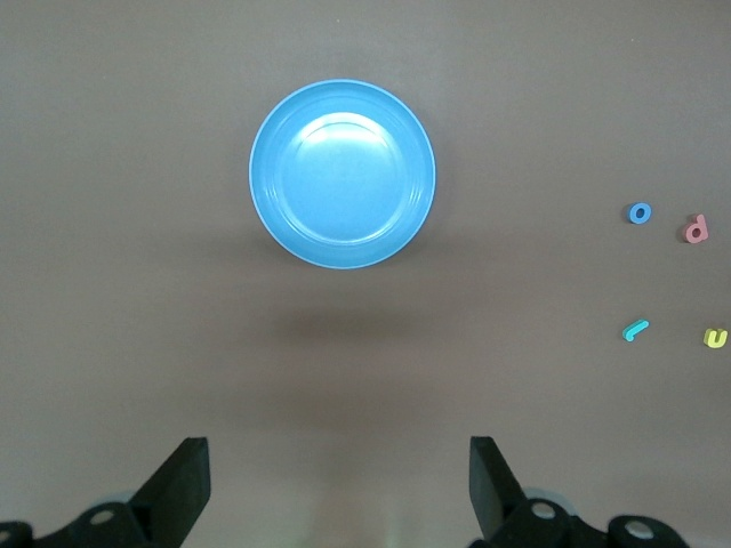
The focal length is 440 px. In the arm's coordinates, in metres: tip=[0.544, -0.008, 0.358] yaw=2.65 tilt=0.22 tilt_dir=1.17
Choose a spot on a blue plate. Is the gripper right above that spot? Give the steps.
Blue plate: pixel (344, 174)
Where the gripper would land: (352, 238)
Error right in the picture ≈ -0.008 m
Error up in the picture ≈ 0.072 m
Picture right, in the arm's axes = (cos(yaw), sin(yaw)) = (cos(2.65), sin(2.65)) = (-0.882, 0.472)
Picture up, in the arm's axes = (-sin(yaw), cos(yaw)) = (-0.472, -0.882)
Move = error right × picture right + error up × picture up = -0.008 × (-0.882, 0.472) + 0.072 × (-0.472, -0.882) = (-0.027, -0.067) m
Target = tip + move = (0.544, -0.008) + (-0.027, -0.067) = (0.517, -0.075) m
Length of the move = √((-0.027)² + (-0.067)²) = 0.072 m
Lined up (within 0.02 m)? 0.072 ≥ 0.02, so no
